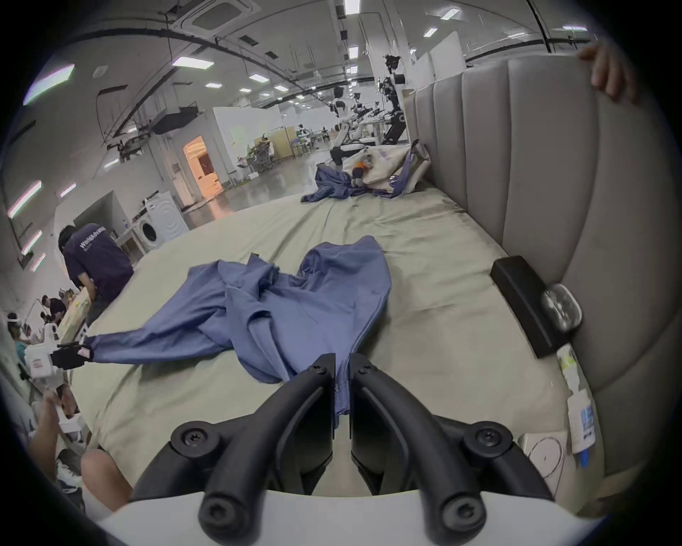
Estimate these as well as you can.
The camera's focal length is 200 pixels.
Query: Judging by depth only, is the point at (459, 371) nearer to the viewer than the point at (480, 320)? Yes or no?
Result: yes
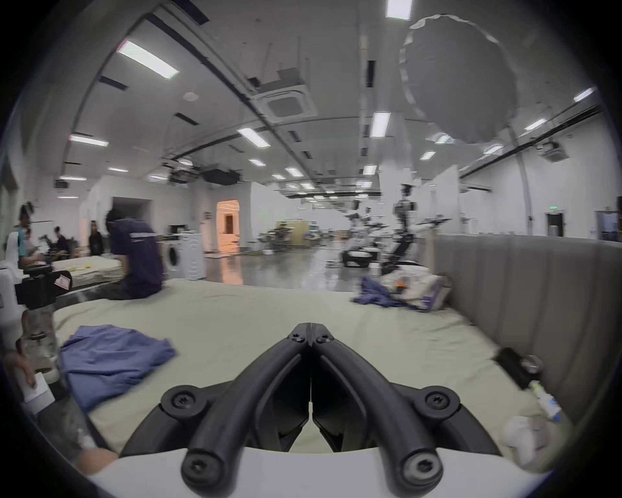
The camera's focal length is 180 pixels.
Query: Judging by depth only, is the point at (409, 155) nearer to the viewer than the point at (175, 263)? Yes or no?
Result: no
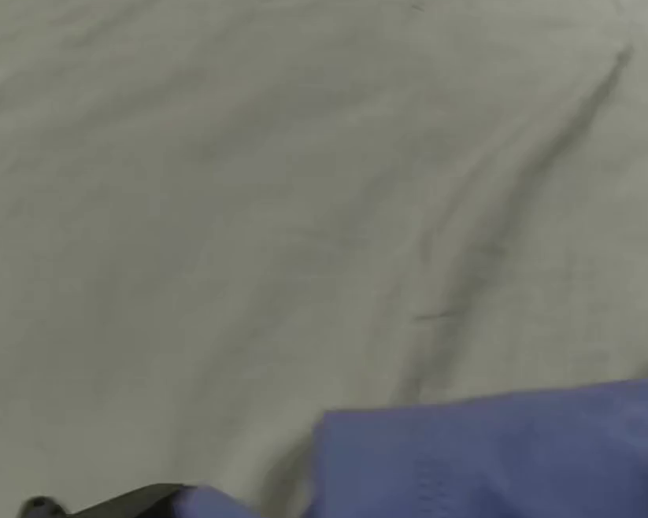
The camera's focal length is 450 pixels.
Query: Judging by depth only, is the point at (433, 225) nearer to the viewer than the point at (164, 509)? Yes or no?
Result: no
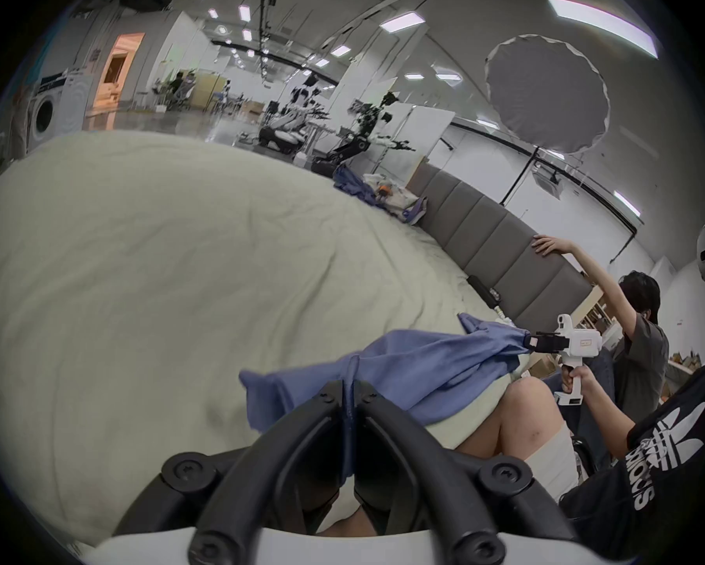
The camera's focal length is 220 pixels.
Query: Judging by depth only, is the point at (249, 153) nearer to the viewer than the point at (375, 328)? Yes or no?
Result: no
